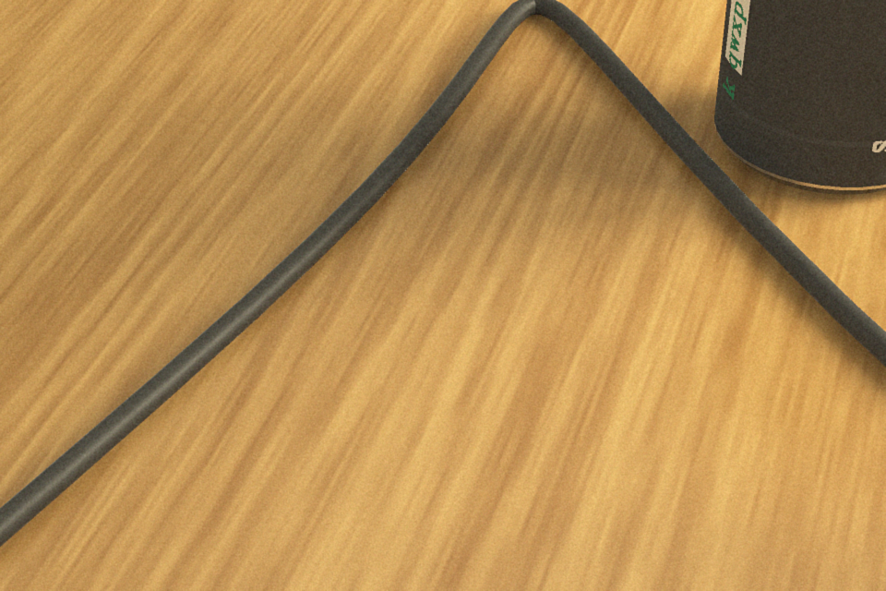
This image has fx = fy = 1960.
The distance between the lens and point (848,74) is 52cm.
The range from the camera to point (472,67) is 59cm.
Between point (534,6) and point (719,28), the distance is 6cm.
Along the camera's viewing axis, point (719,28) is 62cm out.
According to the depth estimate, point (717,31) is 62cm from the camera.
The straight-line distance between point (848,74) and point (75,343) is 21cm.
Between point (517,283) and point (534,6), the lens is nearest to point (517,283).
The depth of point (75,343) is 49cm.
